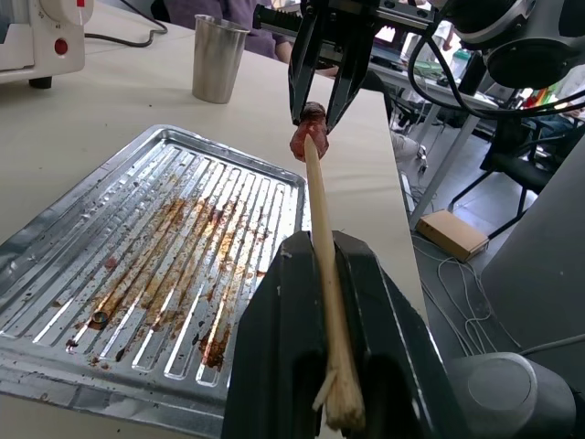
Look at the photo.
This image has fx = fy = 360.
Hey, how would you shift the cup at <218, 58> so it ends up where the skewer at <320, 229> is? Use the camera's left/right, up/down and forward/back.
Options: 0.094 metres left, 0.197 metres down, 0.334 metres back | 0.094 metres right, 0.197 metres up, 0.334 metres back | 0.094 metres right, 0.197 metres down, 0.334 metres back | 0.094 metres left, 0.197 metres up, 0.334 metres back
0.094 metres right, 0.197 metres down, 0.334 metres back
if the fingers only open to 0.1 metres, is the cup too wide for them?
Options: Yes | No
No
